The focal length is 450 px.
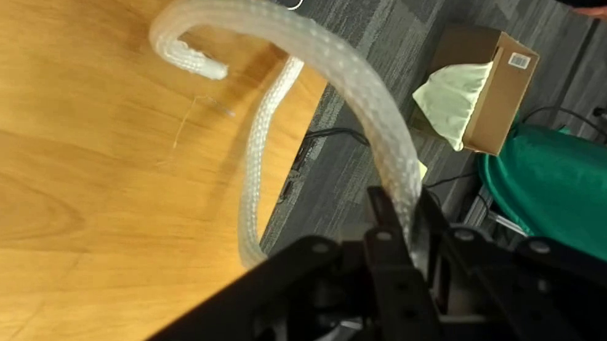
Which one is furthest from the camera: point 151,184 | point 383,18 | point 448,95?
point 448,95

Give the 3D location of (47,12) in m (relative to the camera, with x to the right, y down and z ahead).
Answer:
(-0.146, -0.091, 0.260)

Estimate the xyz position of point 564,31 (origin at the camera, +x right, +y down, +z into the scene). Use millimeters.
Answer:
(1451, -773, 2443)

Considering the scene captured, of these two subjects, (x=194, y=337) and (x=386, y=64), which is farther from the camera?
(x=386, y=64)

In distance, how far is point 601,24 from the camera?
267.7 cm

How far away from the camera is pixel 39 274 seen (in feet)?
1.04

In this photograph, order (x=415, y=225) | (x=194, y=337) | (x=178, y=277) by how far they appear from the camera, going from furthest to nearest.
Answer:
(x=178, y=277) > (x=415, y=225) > (x=194, y=337)

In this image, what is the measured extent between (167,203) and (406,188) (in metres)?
0.25

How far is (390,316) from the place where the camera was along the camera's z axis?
0.09 m

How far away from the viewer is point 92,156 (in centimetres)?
30.7

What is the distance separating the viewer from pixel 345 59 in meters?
0.15

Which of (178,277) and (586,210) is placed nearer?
(178,277)

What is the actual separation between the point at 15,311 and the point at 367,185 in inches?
65.73

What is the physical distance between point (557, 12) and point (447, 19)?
0.93 m

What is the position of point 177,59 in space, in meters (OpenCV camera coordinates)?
(-0.084, -0.075, 0.302)

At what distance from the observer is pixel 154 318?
390mm

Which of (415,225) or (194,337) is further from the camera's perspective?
(415,225)

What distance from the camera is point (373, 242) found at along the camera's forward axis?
0.12 metres

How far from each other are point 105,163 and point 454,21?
1.83 metres

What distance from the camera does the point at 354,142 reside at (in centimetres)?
176.1

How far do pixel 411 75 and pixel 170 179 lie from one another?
5.325 ft

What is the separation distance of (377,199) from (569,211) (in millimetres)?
2243

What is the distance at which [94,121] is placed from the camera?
29.9 cm
